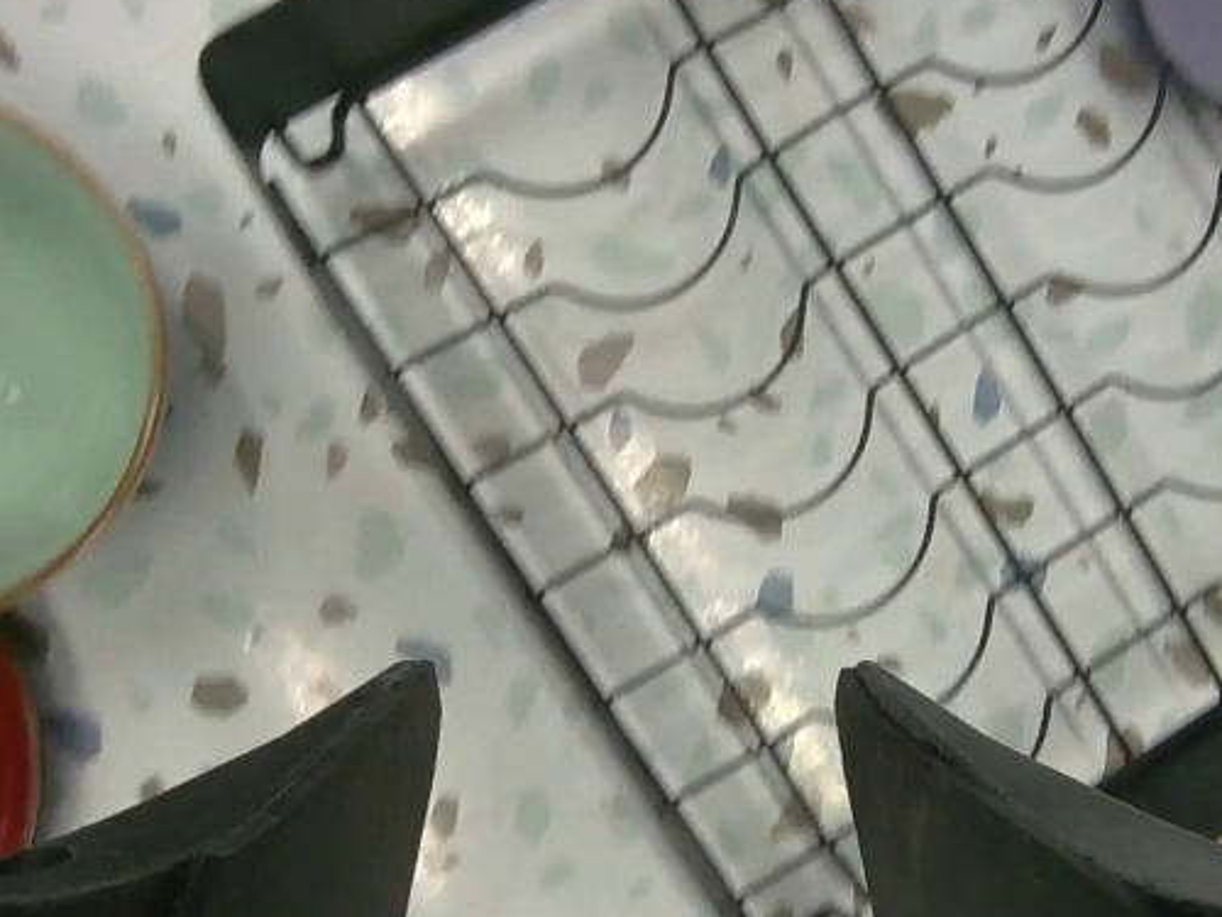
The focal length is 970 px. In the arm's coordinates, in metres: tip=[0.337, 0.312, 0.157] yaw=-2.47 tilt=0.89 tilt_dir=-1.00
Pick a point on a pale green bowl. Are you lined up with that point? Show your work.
Pale green bowl: at (1, 306)
Spot straight below the gripper: (579, 628)
Gap right in the picture ≈ -0.162 m
Gap up in the picture ≈ 0.089 m
Picture right, in the arm's axes = (cos(yaw), sin(yaw)) = (cos(-2.47), sin(-2.47)) = (-0.783, -0.622)
Picture up, in the arm's axes = (-sin(yaw), cos(yaw)) = (0.622, -0.783)
Move = gap right * picture right + gap up * picture up = -0.162 * (-0.783, -0.622) + 0.089 * (0.622, -0.783) = (0.182, 0.031) m
New position = tip + move = (0.337, 0.312) + (0.182, 0.031) = (0.519, 0.343) m
Length of the move = sqrt(0.182^2 + 0.031^2) = 0.185 m
Lined up (within 0.02 m)? 0.185 >= 0.02, so no
